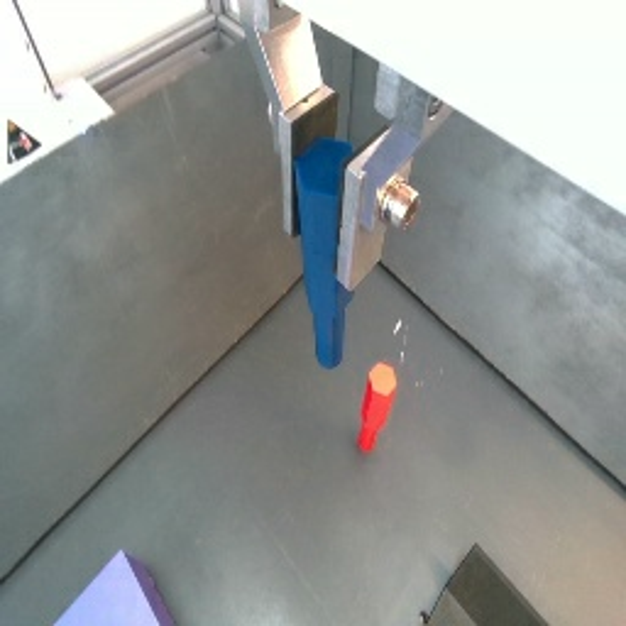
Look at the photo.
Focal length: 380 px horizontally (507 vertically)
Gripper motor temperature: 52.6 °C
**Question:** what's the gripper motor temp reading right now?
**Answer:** The gripper motor is reading 52.6 °C.

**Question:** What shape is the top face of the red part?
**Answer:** It's roughly a hexagon.

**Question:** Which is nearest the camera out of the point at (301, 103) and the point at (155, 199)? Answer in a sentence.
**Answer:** Looking at the point at (301, 103) and the point at (155, 199), what sits nearer the lens is the point at (301, 103).

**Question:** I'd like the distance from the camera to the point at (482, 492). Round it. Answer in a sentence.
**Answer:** The image puts the point at (482, 492) at a depth of 36 centimeters.

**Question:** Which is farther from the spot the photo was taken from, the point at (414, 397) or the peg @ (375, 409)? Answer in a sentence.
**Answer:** Measured from the camera, the farther of the point at (414, 397) and the peg @ (375, 409) is the point at (414, 397).

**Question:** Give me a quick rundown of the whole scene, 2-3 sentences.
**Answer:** A two-jaw metal gripper is holding a long blue piece above the floor of a grey-walled bin. A smaller red piece stands below it, with a purple object at the bottom left and a dark blocky one at the bottom right. Beyond the bin wall at the top left there's a bright area with some metal framing.

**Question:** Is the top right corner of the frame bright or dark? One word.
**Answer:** Bright

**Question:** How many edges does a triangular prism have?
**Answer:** Nine edges

